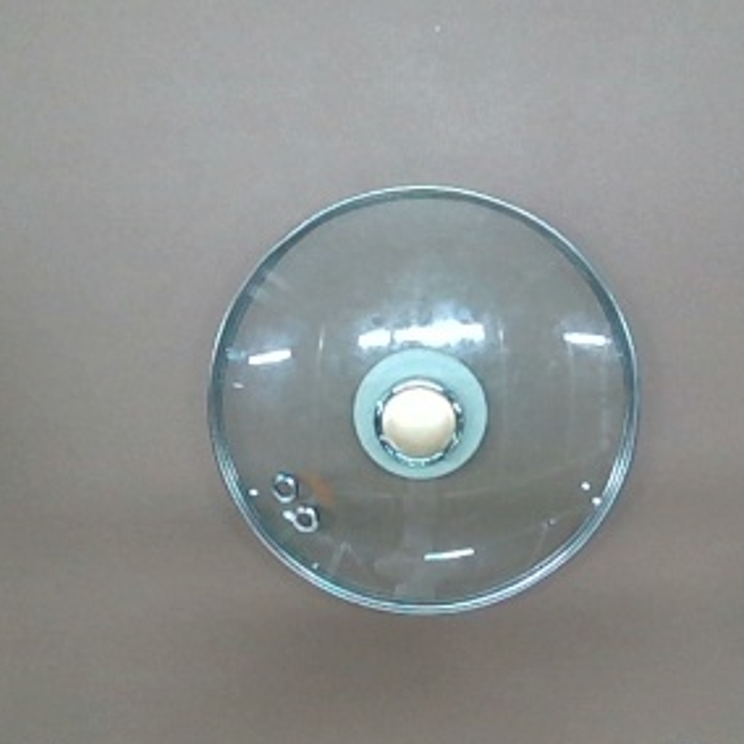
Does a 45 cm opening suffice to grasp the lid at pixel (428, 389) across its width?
yep
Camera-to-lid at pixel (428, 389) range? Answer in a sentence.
It's 51.3 cm away.
